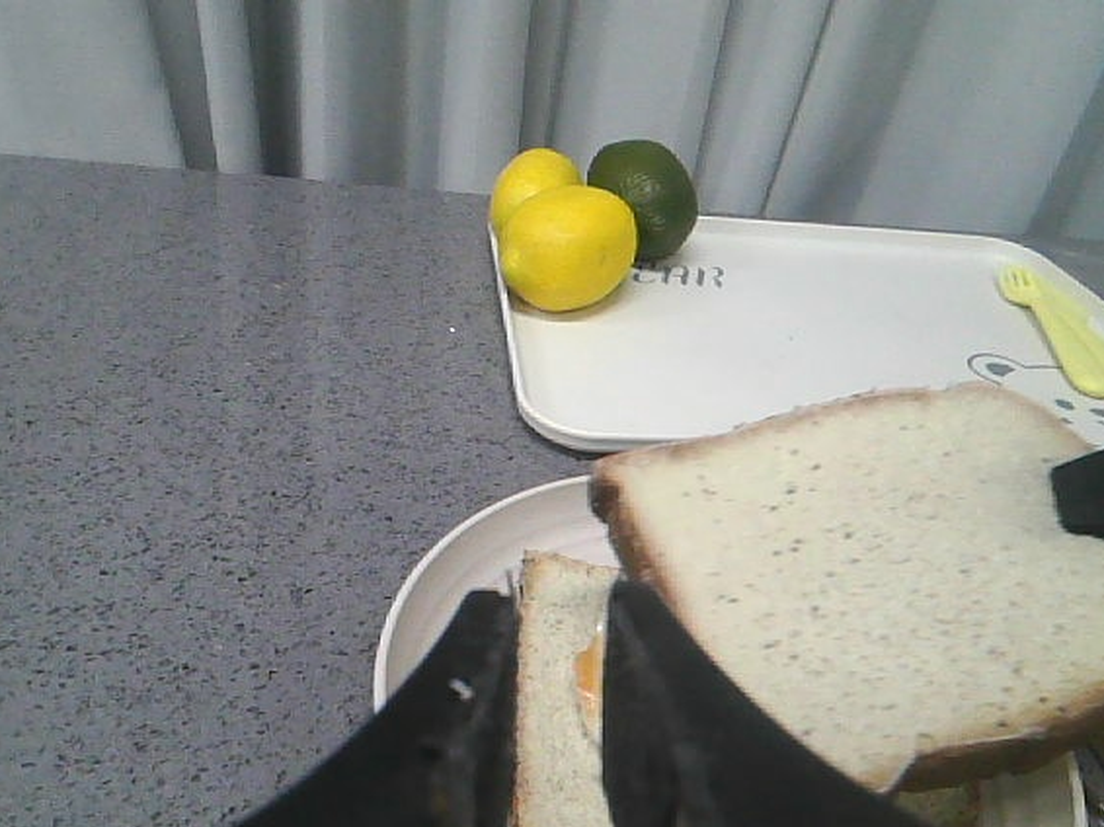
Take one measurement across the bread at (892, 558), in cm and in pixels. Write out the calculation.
Physical size ≈ 10.3 cm
Endpoints: (854, 399), (946, 784)
Apparent size = √((946 − 854)² + (784 − 399)²) = 396 px
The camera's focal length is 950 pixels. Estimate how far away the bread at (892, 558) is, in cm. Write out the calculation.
Depth = focal length × physical size ÷ apparent size = 950 × 10.3 ÷ 396 = 24.7 cm
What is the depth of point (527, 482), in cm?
39.1
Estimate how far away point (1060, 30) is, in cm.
67.5
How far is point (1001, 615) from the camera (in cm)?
22.9
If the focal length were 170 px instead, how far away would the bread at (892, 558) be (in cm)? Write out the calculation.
Depth = focal length × physical size ÷ apparent size = 170 × 10.3 ÷ 396 = 4.4 cm
